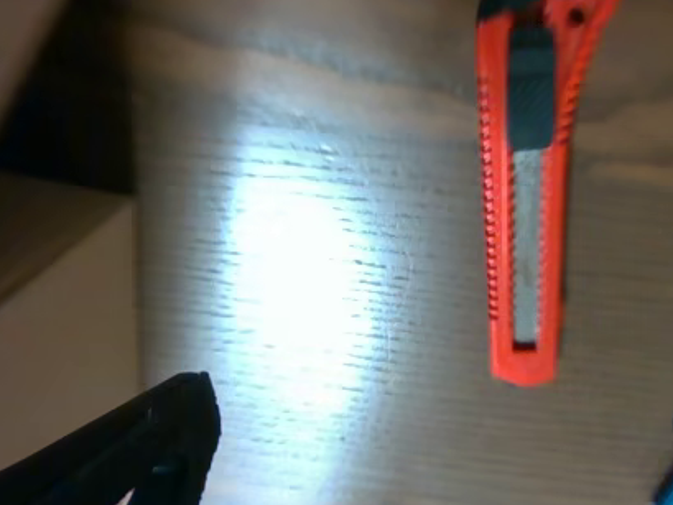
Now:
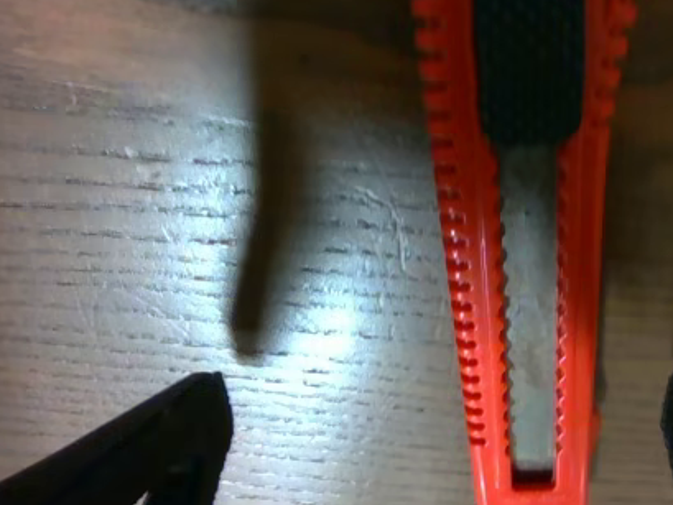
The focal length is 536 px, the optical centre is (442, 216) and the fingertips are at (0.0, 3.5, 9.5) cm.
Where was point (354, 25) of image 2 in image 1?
[445, 89]
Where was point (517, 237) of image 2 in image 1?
[521, 198]
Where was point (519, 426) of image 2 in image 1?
[518, 312]
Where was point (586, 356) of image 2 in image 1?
[556, 271]
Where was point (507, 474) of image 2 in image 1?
[510, 342]
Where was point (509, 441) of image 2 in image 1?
[512, 320]
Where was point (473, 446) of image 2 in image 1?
[490, 321]
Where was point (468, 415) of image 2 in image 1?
[489, 300]
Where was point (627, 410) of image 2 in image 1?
[579, 309]
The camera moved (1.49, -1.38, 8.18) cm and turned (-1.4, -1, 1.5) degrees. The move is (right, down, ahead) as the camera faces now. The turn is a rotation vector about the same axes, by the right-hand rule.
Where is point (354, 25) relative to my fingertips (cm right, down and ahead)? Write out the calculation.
In image 1: (445, 89)
Lens distortion: small
Corrected for the turn = (445, 89) rotated by (1.4, 1, -1.5) degrees = (451, 75)
Disparity in x = 451 - 354 = 97 px
Pixels from centre = 451 - 442 = 9 px
Depth = (focal length * move right - pixels from centre * move ahead) / disparity = (536 * 1.49 - 9 * 8.18) / 97 = (798.64 - 73.62) / 97 = 725.02 / 97 = 7.5 cm
Right of the camera = (x - centre x) * depth / focal length = (354 - 442) * 7.5 / 536 = -1.2 cm
Down from the camera = (y - centre y) * depth / focal length = (25 - 216) * 7.5 / 536 = -2.7 cm
Offset = (right, down, depth) - fingertips = (-1.2, -2.7, 7.5) - (0.0, 3.5, 9.5) = (-1.2, -6.2, -2.0) cm
If I closed now, would that point be between the fingertips? no
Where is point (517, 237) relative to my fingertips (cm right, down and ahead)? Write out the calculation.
In image 1: (521, 198)
Lens distortion: small
Corrected for the turn = (521, 198) rotated by (1.4, 1, -1.5) degrees = (530, 183)
Disparity in y = 183 - 237 = -54 px
Pixels from centre = 183 - 216 = -33 px
Depth = (focal length * move down - pixels from centre * move ahead) / disparity = (536 * (-1.38) - (-33) * 8.18) / (-54) = (-739.68 - (-269.94)) / (-54) = -469.74 / (-54) = 8.7 cm
Right of the camera = (x - centre x) * depth / focal length = (517 - 442) * 8.7 / 536 = 1.2 cm
Down from the camera = (y - centre y) * depth / focal length = (237 - 216) * 8.7 / 536 = 0.3 cm
Offset = (right, down, depth) - fingertips = (1.2, 0.3, 8.7) - (0.0, 3.5, 9.5) = (1.2, -3.2, -0.8) cm
If I closed now, would that point be between the fingertips? no
